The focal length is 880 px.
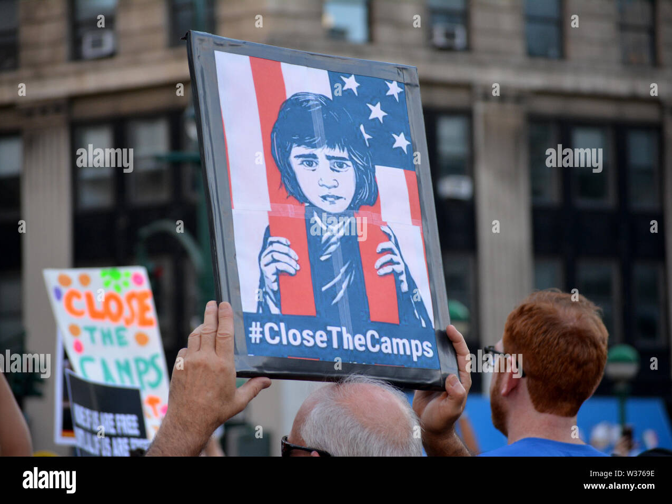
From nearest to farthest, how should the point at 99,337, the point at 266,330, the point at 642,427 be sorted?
1. the point at 266,330
2. the point at 99,337
3. the point at 642,427

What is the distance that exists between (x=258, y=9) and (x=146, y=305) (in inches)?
653

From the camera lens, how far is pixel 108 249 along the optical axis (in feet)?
71.7

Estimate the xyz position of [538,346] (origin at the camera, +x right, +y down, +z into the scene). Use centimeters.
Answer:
(66, 31, 286)

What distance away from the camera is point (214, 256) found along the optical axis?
8.03ft

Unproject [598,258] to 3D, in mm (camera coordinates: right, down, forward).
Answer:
(6800, 164, 22839)

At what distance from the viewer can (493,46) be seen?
2205cm

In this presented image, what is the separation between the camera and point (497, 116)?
21894 millimetres

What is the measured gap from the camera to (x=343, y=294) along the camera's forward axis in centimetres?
266

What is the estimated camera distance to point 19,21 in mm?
22978

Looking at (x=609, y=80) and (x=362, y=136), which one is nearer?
(x=362, y=136)

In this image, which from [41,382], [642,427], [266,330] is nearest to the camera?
[266,330]

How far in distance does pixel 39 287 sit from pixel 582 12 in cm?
1555

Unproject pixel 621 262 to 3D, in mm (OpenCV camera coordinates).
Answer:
(7447, 275, 23025)

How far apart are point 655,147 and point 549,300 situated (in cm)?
2229

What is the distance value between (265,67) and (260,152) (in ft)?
0.99

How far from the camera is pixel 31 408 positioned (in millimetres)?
21538

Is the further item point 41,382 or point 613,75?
point 613,75

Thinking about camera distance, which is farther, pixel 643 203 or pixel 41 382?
pixel 643 203

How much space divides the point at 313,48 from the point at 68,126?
6.66 meters

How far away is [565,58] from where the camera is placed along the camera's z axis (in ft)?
74.6

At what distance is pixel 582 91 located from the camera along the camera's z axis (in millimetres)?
22747

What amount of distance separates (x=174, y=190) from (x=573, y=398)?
1941 centimetres
